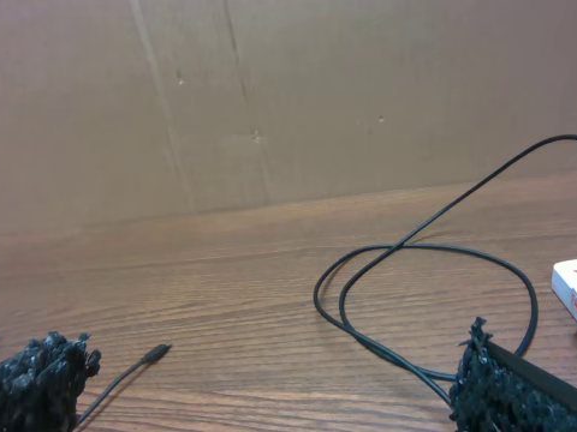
**How far into the scene is the brown cardboard wall located at (x=255, y=96), counting from the camera?**
59.2 cm

**Which object, the spot at (x=516, y=287) or the spot at (x=73, y=55), has more distance to the camera?**
The spot at (x=73, y=55)

